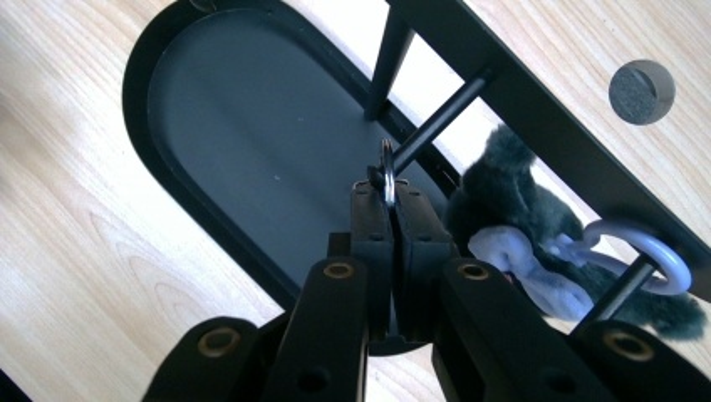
(1) Estimate the distance from the camera to the spot at pixel [140, 116].
Solution: The camera sees the spot at pixel [140, 116] at a depth of 27.4 cm.
(2) What distance separates the spot at pixel [213, 226] from the camera?
Solution: From the lens, the spot at pixel [213, 226] is about 28.1 cm away.
(3) Range to the spot at pixel [342, 56]?
Solution: From the viewpoint of this photo, the spot at pixel [342, 56] is 27.5 cm away.
(4) How far off is the spot at pixel [520, 345] from the spot at pixel [213, 226]?
Solution: The distance separating the spot at pixel [213, 226] and the spot at pixel [520, 345] is roughly 26.3 cm.
(5) I'd like the distance from the camera to the spot at pixel [668, 46].
Solution: From the lens, the spot at pixel [668, 46] is about 27.3 cm away.
